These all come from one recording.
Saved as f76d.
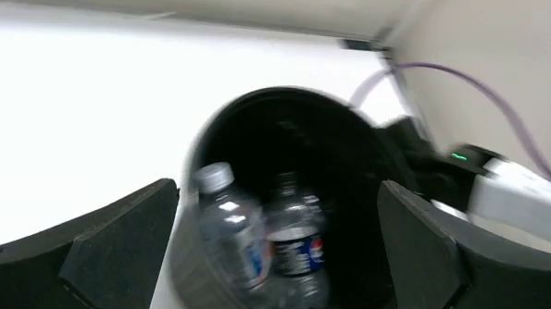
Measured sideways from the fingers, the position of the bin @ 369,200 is 9.8 cm to the right.
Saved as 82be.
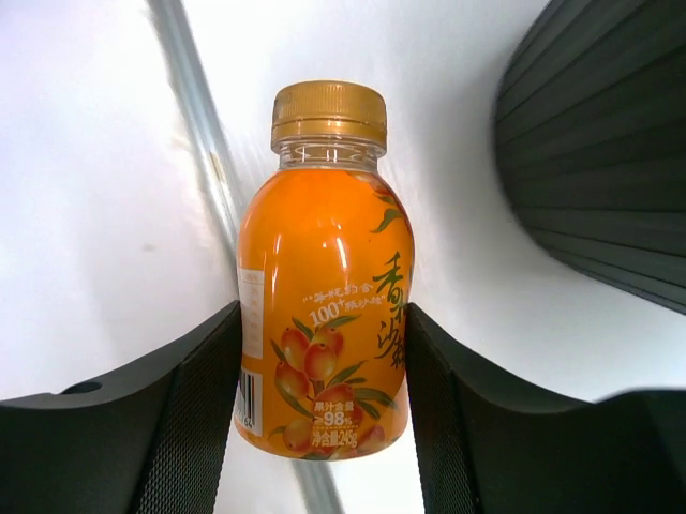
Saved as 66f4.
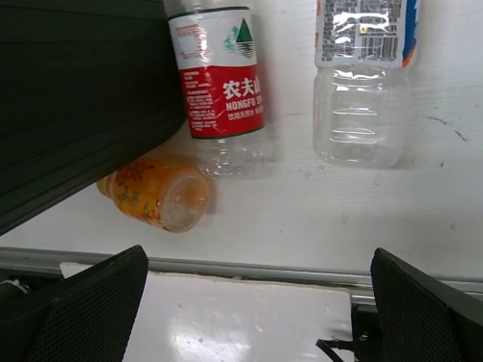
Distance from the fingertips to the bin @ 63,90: 14.6 cm.
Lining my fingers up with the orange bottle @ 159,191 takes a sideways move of 9.4 cm to the left.
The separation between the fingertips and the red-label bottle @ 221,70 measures 17.4 cm.
